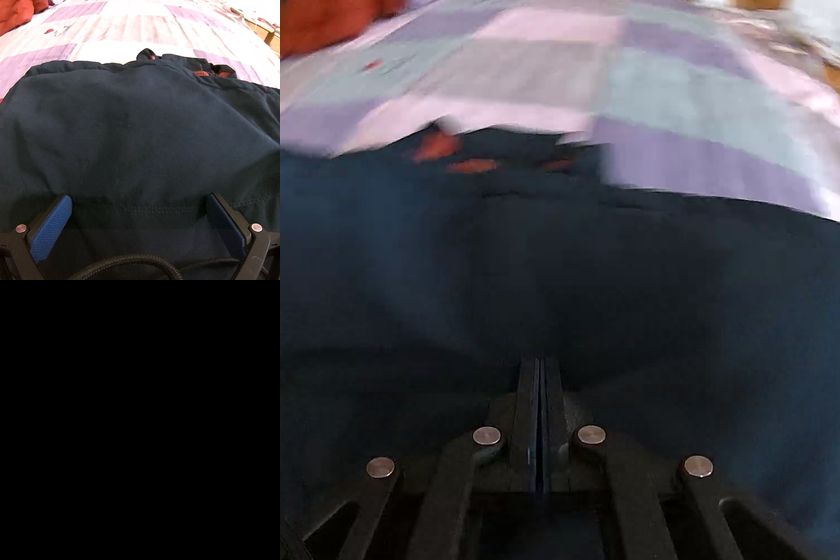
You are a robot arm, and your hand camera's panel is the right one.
> What's the camera's distance to the surface at (x=756, y=31) in centimetres? Number only.
85.1
> what is the distance from camera to the surface at (x=674, y=78) minus the distance to the surface at (x=622, y=106)
I need it in centimetres. Number only.
7.6
> Of the surface at (x=659, y=10) and the surface at (x=635, y=461), which one is farther from the camera?
surface at (x=659, y=10)
